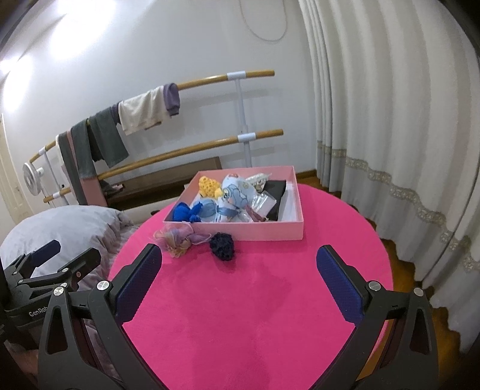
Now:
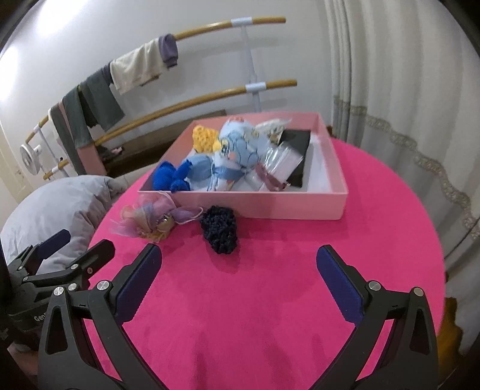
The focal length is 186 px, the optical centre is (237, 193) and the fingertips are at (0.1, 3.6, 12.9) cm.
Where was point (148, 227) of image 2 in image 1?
[175, 245]
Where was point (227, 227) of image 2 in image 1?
[228, 244]
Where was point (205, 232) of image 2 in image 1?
[213, 248]
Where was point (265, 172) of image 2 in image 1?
[252, 211]
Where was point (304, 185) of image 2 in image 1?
[278, 218]
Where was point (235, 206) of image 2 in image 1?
[232, 232]
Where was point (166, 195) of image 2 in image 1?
[188, 224]
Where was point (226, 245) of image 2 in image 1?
[228, 254]
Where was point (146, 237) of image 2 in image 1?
[171, 251]
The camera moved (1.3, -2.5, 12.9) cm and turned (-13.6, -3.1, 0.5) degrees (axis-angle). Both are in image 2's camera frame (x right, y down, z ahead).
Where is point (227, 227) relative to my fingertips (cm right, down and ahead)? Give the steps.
In image 1: (228, 244)
Lens distortion: small
With the camera's turn undone = (228, 244) rotated by (13.6, 3.1, -0.5) degrees = (238, 199)
Disparity in y = 199 - 227 = -28 px
Pixels from centre = 199 - 193 = 6 px
Depth = (focal length * move down - pixels from centre * move ahead) / disparity = (186 * (-2.5) - 6 * 12.9) / (-28) = (-465 - 77.4) / (-28) = -542.4 / (-28) = 19.4 cm
Right of the camera ~ -1.1 cm
Down from the camera ~ 3.7 cm
Offset = (right, down, depth) - fingertips = (-1.1, 3.7, 19.4) - (0.1, 3.6, 12.9) = (-1.2, 0.1, 6.5) cm
If I closed now, would that point be between the fingertips? no
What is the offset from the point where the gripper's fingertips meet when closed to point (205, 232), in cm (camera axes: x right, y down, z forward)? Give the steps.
In image 1: (213, 248)
Lens distortion: too large to triangulate
Depth ~ 20.7 cm
Right of the camera ~ -3.7 cm
Down from the camera ~ 4.5 cm
Offset = (right, down, depth) - fingertips = (-3.7, 4.5, 20.7) - (0.1, 3.6, 12.9) = (-3.8, 0.9, 7.8) cm
If I closed now, would that point be between the fingertips? no
